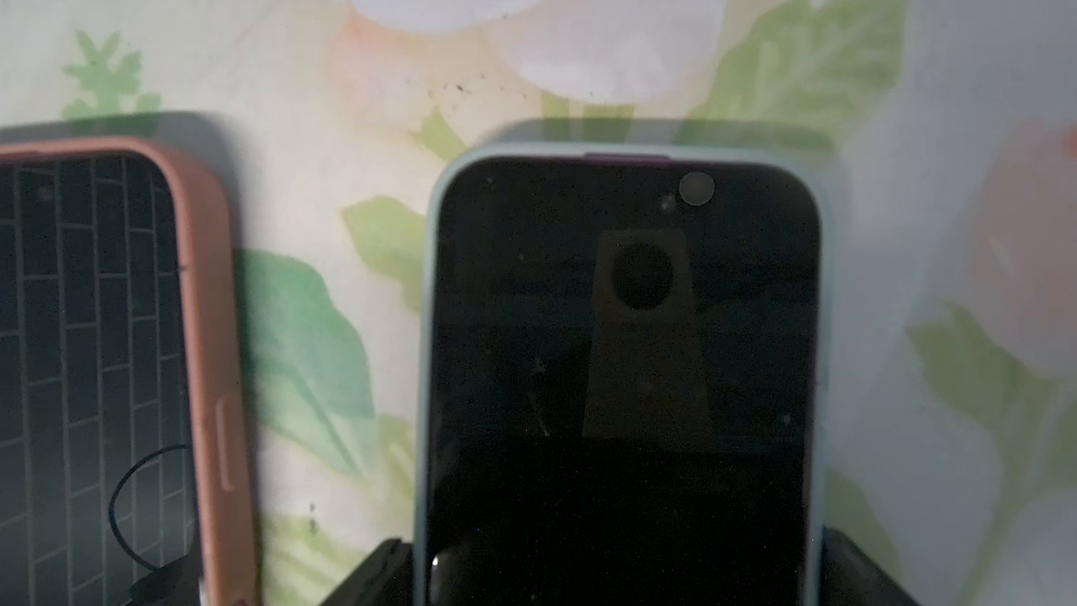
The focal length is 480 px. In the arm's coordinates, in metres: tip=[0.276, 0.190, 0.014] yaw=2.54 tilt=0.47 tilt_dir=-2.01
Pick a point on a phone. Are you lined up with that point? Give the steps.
Phone: at (618, 550)
Where the gripper would land: (601, 553)
Offset right in the image: about 0.004 m
Offset up in the image: about 0.005 m
Image right, in the arm's axes = (cos(yaw), sin(yaw)) = (cos(2.54), sin(2.54)) = (-0.824, 0.566)
Image up, in the arm's axes = (-sin(yaw), cos(yaw)) = (-0.566, -0.824)
Move = offset right * image right + offset up * image up = 0.004 * (-0.824, 0.566) + 0.005 * (-0.566, -0.824) = (-0.006, -0.002) m
New position = tip + move = (0.276, 0.190) + (-0.006, -0.002) = (0.270, 0.188) m
Distance to move = sqrt((-0.006)^2 + (-0.002)^2) = 0.006 m
Lined up (within 0.02 m)? 0.006 < 0.02, so yes
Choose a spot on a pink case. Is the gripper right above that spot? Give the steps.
Pink case: at (197, 191)
Where the gripper would land: (601, 553)
Offset right in the image: about -0.081 m
Offset up in the image: about 0.066 m
Image right, in the arm's axes = (cos(yaw), sin(yaw)) = (cos(2.54), sin(2.54)) = (-0.824, 0.566)
Image up, in the arm's axes = (-sin(yaw), cos(yaw)) = (-0.566, -0.824)
Move = offset right * image right + offset up * image up = -0.081 * (-0.824, 0.566) + 0.066 * (-0.566, -0.824) = (0.029, -0.100) m
New position = tip + move = (0.276, 0.190) + (0.029, -0.100) = (0.305, 0.090) m
Distance to move = sqrt(0.029^2 + (-0.100)^2) = 0.104 m
Lined up (within 0.02 m)? 0.104 >= 0.02, so no
